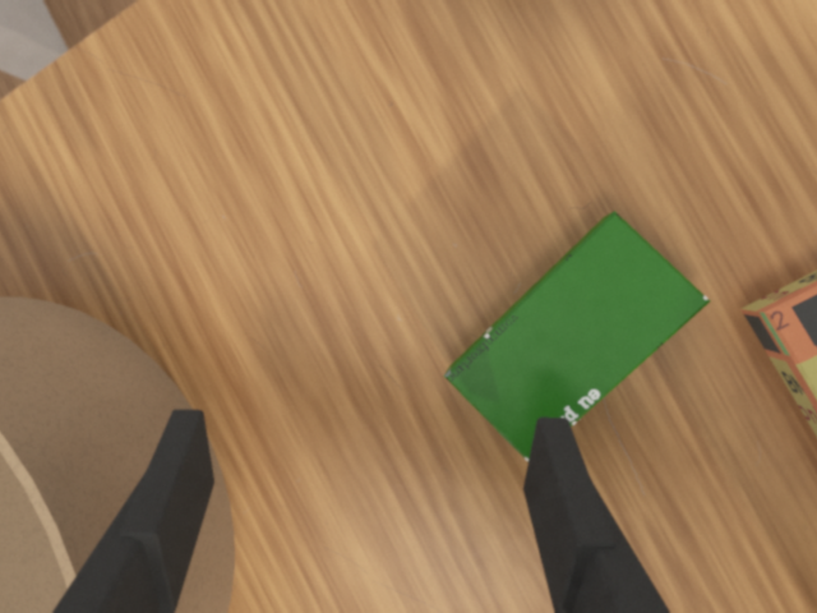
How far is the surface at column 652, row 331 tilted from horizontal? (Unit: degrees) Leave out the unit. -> 0
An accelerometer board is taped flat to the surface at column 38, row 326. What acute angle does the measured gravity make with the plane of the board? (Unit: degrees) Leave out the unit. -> 2
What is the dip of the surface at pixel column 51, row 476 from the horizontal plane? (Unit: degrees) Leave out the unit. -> 89
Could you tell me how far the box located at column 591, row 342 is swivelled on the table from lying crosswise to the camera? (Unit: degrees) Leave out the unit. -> 45
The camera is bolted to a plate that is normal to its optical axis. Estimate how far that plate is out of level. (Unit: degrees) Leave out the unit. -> 9
